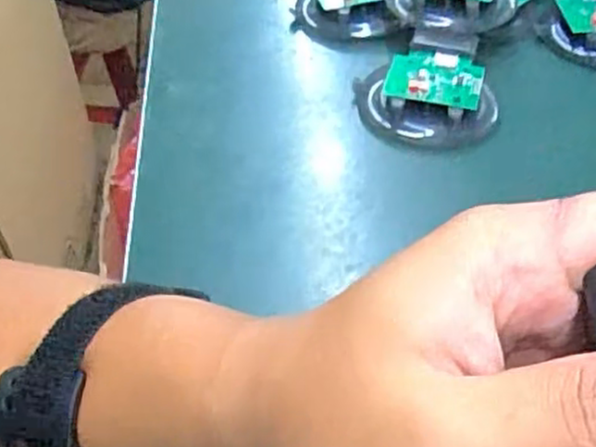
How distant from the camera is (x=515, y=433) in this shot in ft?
0.488

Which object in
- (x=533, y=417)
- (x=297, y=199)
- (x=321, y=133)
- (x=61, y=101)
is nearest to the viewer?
(x=533, y=417)

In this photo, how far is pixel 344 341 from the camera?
6.94 inches

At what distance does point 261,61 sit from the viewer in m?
0.518

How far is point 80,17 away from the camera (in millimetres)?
1020

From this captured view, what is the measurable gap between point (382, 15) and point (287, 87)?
0.095m

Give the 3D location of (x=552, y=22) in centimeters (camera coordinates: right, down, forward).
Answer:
(19.0, -14.8, 53.3)

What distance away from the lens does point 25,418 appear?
24.3 centimetres

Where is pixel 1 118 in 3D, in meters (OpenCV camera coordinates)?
(-0.415, -0.143, 1.044)

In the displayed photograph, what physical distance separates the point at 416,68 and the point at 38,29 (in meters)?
0.662

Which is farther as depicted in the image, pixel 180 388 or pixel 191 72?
pixel 191 72

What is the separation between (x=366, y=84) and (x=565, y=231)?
33.3 cm

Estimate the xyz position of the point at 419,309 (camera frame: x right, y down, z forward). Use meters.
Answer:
(0.030, 0.021, 0.169)

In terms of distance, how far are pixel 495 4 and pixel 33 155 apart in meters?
0.780

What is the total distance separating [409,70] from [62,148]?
733 mm

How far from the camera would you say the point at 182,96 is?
0.497 meters

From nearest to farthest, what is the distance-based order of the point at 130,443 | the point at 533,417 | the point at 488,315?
the point at 533,417, the point at 488,315, the point at 130,443

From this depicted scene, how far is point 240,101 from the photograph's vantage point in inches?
19.31

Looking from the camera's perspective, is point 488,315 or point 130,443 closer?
point 488,315

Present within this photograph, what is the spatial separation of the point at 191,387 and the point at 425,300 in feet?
0.278

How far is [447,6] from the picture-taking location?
1.658 feet

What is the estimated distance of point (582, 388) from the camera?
5.86 inches

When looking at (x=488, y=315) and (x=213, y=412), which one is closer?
(x=488, y=315)
